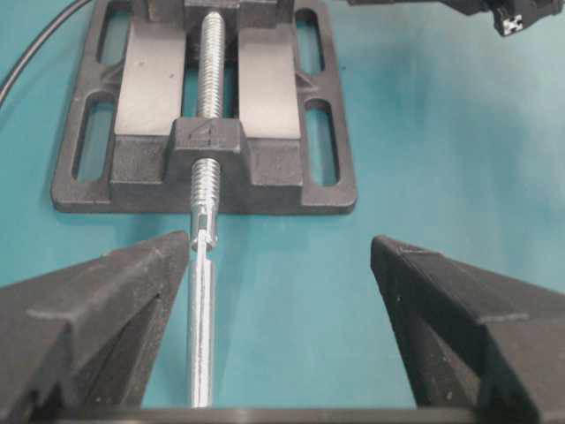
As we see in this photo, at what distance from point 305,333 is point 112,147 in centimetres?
14.6

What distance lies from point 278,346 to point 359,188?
108 mm

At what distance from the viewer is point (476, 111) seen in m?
0.373

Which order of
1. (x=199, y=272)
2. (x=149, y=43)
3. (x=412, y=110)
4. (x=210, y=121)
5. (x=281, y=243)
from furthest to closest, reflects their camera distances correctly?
1. (x=412, y=110)
2. (x=149, y=43)
3. (x=281, y=243)
4. (x=210, y=121)
5. (x=199, y=272)

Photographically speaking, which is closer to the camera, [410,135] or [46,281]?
[46,281]

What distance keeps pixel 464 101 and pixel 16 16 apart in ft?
1.023

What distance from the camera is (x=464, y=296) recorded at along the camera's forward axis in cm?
10.6

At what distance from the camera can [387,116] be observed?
363mm

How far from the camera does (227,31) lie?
1.147 feet

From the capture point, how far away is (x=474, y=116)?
1.215 feet

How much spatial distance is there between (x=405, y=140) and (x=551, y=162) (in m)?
0.093

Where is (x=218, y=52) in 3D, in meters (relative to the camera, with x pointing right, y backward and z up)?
(-0.031, -0.319, 0.089)

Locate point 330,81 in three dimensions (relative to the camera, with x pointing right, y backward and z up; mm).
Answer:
(38, -364, 82)

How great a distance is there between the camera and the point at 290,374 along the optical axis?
25.9cm

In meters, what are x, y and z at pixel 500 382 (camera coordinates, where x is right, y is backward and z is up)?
(0.037, -0.092, -0.029)

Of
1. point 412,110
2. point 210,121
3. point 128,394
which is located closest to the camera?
point 128,394

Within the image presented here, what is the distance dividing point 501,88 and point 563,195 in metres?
0.093

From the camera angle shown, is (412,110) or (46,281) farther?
(412,110)

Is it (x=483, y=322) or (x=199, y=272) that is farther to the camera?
(x=199, y=272)

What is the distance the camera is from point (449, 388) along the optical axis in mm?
125

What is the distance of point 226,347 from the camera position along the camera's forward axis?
0.864 ft

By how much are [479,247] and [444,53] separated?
0.542ft

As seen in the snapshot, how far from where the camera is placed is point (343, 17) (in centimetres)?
42.0
